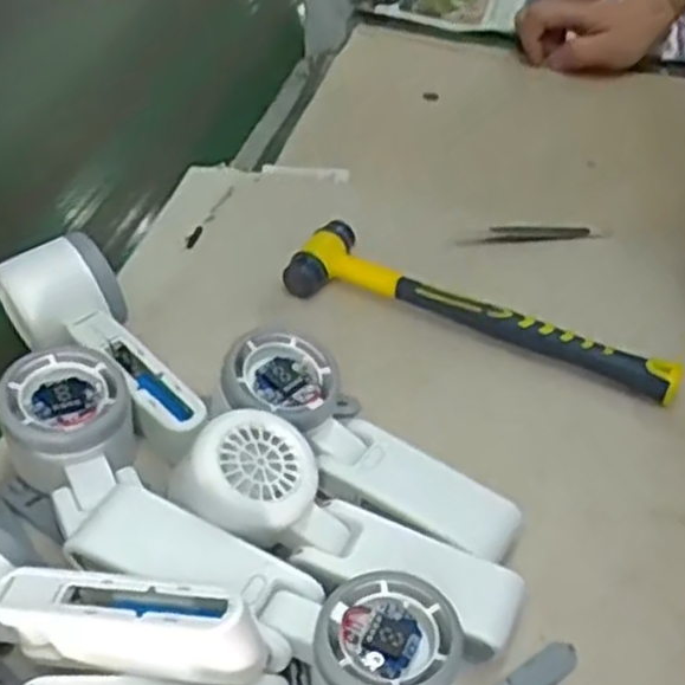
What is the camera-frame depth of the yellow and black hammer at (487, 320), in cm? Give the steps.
Edges: (295, 253), (683, 370)
Actual size parallel to the image plane: about 24.6 cm
Size in pixels = sqrt((683 - 295)^2 + (370 - 253)^2) = 405 px
Focal length: about 920 px
Distance from the camera = focal length * actual size / size in pixels = 920 * 24.6 / 405 = 55.9 cm
